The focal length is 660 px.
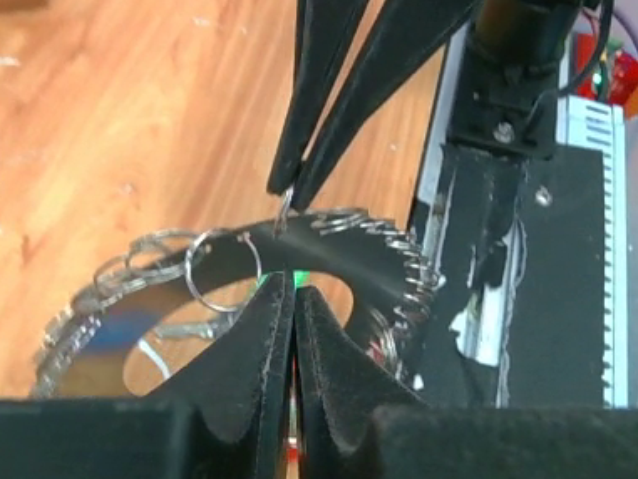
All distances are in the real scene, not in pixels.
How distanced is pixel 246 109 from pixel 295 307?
324mm

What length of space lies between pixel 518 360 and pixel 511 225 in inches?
3.46

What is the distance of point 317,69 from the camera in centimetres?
14.5

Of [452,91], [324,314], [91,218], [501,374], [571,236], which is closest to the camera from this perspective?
[324,314]

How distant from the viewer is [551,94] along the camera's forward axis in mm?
458

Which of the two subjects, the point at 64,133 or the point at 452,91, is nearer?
the point at 64,133

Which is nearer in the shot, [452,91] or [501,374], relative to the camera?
[501,374]

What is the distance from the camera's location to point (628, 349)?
36.6cm

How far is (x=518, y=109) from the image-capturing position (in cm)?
43.9

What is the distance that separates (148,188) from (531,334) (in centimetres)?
23.6

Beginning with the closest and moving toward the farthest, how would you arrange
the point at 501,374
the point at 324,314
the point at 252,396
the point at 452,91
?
the point at 252,396 < the point at 324,314 < the point at 501,374 < the point at 452,91

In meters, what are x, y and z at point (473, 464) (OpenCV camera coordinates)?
(0.008, 0.011, 0.033)

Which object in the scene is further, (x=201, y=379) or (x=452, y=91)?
(x=452, y=91)

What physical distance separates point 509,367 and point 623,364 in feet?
0.21

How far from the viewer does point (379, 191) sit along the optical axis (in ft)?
1.34

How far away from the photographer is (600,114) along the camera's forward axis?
1.523ft

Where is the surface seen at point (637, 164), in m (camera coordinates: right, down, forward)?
(0.212, -0.050, 0.440)

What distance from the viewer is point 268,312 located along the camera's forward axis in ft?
0.39

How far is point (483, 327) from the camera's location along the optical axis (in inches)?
14.39

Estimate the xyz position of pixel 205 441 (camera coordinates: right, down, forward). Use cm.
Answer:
(-0.7, 1.3, 4.1)

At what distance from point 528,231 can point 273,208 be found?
0.15 metres

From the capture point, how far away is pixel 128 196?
38.7 centimetres

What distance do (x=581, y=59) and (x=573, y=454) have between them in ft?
1.68
